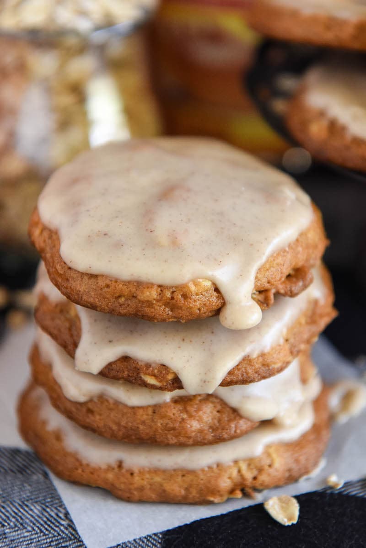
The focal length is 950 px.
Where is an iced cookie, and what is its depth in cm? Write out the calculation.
Pixel: (176, 463)
Endpoints: (27, 441), (316, 461)
Size in the image = √((316 - 27)² + (461 - 441)²) = 290 px
Actual size ≈ 7.3 cm
Depth = focal length × actual size / size in the image = 950 × 7.3 / 290 = 23.9 cm
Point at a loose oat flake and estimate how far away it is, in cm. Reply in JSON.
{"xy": [283, 509], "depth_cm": 23.5}
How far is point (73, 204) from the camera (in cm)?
23.0
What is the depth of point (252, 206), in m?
0.229
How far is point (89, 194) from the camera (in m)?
0.232
